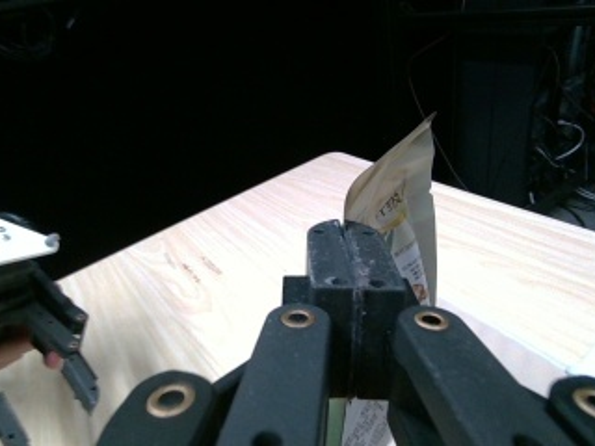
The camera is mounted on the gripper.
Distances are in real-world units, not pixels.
the spot at pixel column 525, row 333 distance from the spot at pixel column 205, row 400:
34 centimeters
the spot at pixel column 315, row 298 distance from the spot at pixel column 443, row 227:
42 centimeters
the spot at pixel column 454, row 268 distance from the spot at pixel column 456, row 184:
116 centimeters
